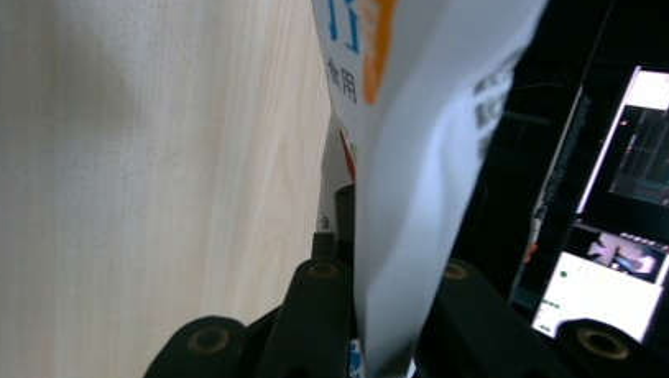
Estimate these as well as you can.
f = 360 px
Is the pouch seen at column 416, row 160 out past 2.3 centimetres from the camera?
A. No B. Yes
B. Yes
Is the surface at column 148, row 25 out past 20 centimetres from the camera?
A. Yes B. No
B. No
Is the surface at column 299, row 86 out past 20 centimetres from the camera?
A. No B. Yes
B. Yes
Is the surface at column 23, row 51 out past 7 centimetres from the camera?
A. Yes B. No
A. Yes
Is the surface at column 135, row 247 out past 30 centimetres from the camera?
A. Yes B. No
B. No
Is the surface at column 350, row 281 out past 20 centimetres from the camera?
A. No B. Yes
A. No
